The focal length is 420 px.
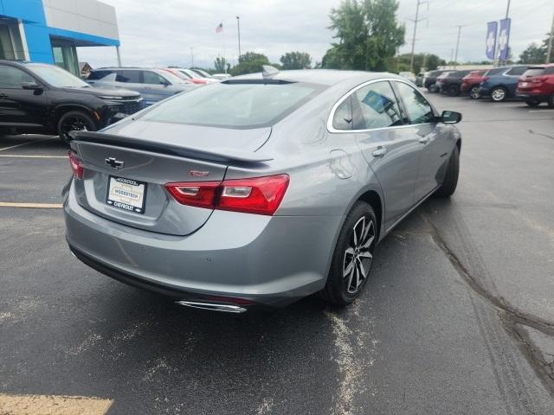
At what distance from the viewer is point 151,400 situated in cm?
211

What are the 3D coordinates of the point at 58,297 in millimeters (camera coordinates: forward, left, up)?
(3037, 1578, -653)

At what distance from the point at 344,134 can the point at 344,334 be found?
130 centimetres

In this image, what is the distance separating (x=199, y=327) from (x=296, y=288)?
80cm

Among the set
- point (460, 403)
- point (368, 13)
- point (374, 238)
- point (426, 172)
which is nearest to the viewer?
point (460, 403)

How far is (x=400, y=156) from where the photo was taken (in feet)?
11.2

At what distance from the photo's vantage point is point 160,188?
7.22ft

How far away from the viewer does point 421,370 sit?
2.32m

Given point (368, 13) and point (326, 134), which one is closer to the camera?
point (326, 134)

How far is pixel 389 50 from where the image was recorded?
53781 millimetres

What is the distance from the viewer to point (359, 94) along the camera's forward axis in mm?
3211

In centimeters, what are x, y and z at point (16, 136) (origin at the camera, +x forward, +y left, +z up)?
(1101, 681, 187)

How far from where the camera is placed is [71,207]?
106 inches

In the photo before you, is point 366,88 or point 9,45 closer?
point 366,88

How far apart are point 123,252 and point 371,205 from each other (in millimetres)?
1763

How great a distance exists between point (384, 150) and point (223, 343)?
5.86 feet

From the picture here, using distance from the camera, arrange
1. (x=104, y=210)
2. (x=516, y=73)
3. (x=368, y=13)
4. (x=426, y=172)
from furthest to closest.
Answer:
1. (x=368, y=13)
2. (x=516, y=73)
3. (x=426, y=172)
4. (x=104, y=210)

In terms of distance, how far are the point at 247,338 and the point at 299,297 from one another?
500 millimetres

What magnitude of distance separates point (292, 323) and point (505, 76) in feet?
71.2

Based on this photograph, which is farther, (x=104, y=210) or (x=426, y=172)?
(x=426, y=172)

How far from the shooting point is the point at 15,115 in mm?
8664

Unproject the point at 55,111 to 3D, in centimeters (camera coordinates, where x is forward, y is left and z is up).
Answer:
(852, 448, 195)

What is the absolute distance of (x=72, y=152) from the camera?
9.08 ft
